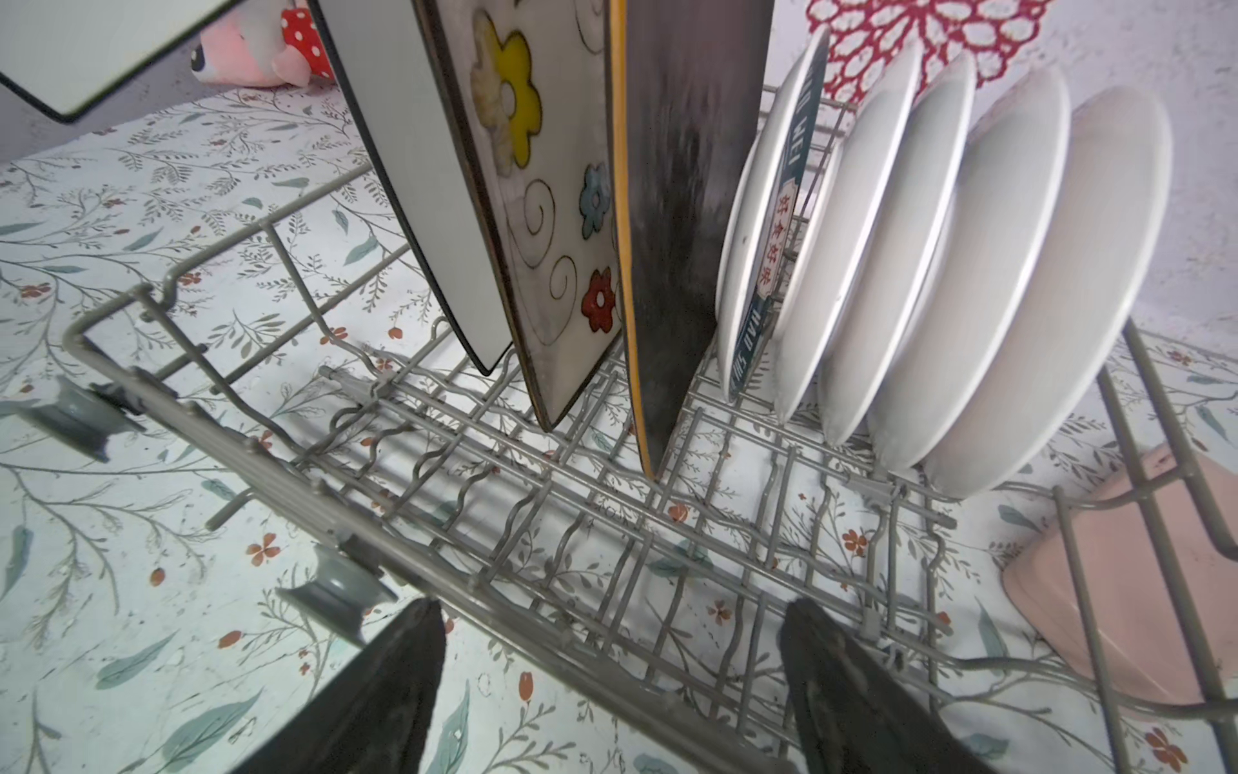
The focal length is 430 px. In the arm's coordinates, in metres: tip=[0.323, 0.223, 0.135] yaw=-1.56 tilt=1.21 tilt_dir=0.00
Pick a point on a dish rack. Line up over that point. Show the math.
Dish rack: at (530, 482)
Where the gripper would land: (598, 709)
Error right in the picture ≈ -0.038 m
Error up in the picture ≈ 0.091 m
Picture right, in the arm's axes = (cos(yaw), sin(yaw)) = (cos(-1.56), sin(-1.56)) = (0.011, -1.000)
Picture up, in the arm's axes = (-sin(yaw), cos(yaw)) = (1.000, 0.011)
Move = error right * picture right + error up * picture up = -0.038 * (0.011, -1.000) + 0.091 * (1.000, 0.011) = (0.091, 0.039) m
New position = tip + move = (0.323, 0.223) + (0.091, 0.039) = (0.414, 0.262) m
Length of the move = sqrt(0.091^2 + 0.039^2) = 0.099 m
Already lined up (within 0.02 m)? 0.099 >= 0.02, so no
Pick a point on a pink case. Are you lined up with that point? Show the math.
Pink case: at (1124, 616)
Where the gripper would land: (598, 709)
Error right in the picture ≈ 0.232 m
Error up in the picture ≈ 0.027 m
Picture right, in the arm's axes = (cos(yaw), sin(yaw)) = (cos(-1.56), sin(-1.56)) = (0.011, -1.000)
Picture up, in the arm's axes = (-sin(yaw), cos(yaw)) = (1.000, 0.011)
Move = error right * picture right + error up * picture up = 0.232 * (0.011, -1.000) + 0.027 * (1.000, 0.011) = (0.030, -0.232) m
New position = tip + move = (0.323, 0.223) + (0.030, -0.232) = (0.353, -0.009) m
Length of the move = sqrt(0.030^2 + (-0.232)^2) = 0.234 m
Lined up (within 0.02 m)? 0.234 >= 0.02, so no
